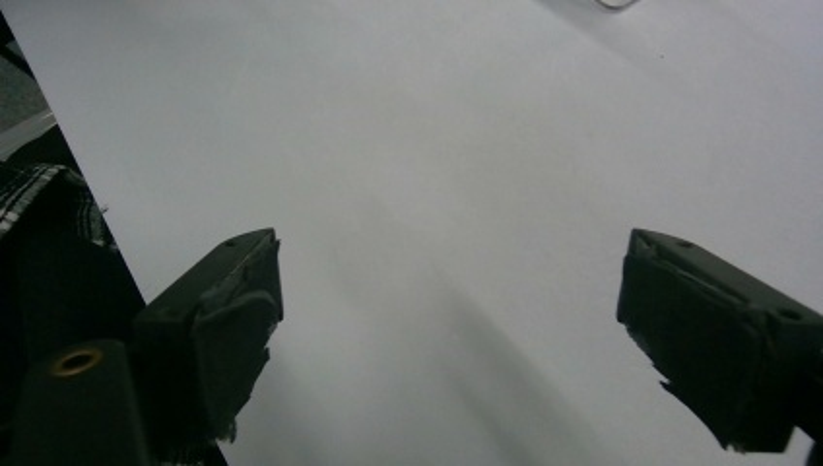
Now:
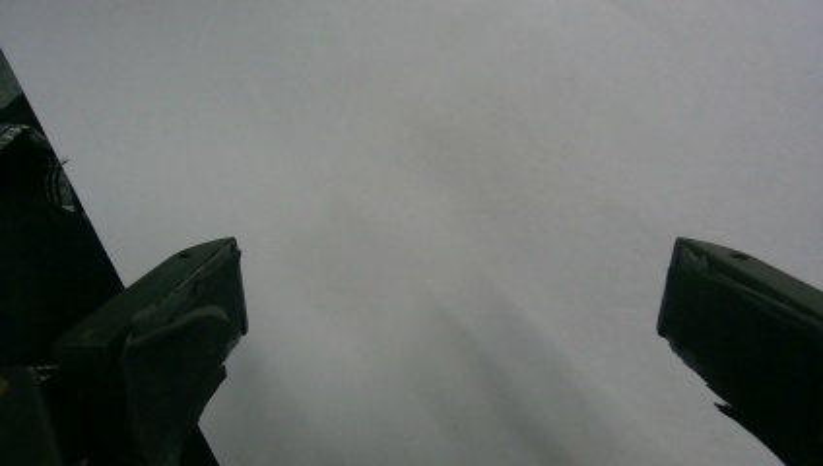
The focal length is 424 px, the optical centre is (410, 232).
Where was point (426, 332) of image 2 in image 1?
[452, 390]
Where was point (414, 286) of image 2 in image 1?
[440, 343]
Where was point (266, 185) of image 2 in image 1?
[298, 238]
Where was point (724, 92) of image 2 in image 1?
[738, 153]
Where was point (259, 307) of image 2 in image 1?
[291, 361]
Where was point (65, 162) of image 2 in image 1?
[105, 210]
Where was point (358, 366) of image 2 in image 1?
[387, 422]
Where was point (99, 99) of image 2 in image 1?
[138, 149]
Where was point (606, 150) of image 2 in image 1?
[624, 210]
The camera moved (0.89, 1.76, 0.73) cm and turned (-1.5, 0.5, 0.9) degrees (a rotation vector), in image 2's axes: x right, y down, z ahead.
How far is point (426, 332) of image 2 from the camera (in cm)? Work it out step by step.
Match in image 1: (452, 390)
Lens distortion: small
Without the rotation = (452, 390) rotated by (1.5, -0.5, -0.9) degrees = (450, 377)
Shift in y = 377 − 332 = 45 px
Pixels from centre = 377 − 232 = 145 px
Depth = (focal length × move down − pixels from centre × move ahead) / shift = (424 × 1.76 − 145 × 0.73) / 45 = (746.24 − 105.85) / 45 = 640.39 / 45 = 14.2 cm
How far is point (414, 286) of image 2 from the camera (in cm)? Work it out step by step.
Match in image 1: (440, 343)
Lens distortion: small
Without the rotation = (440, 343) rotated by (1.5, -0.5, -0.9) degrees = (438, 331)
Shift in y = 331 − 286 = 45 px
Pixels from centre = 331 − 232 = 99 px
Depth = (focal length × move down − pixels from centre × move ahead) / shift = (424 × 1.76 − 99 × 0.73) / 45 = (746.24 − 72.27) / 45 = 673.97 / 45 = 15.0 cm
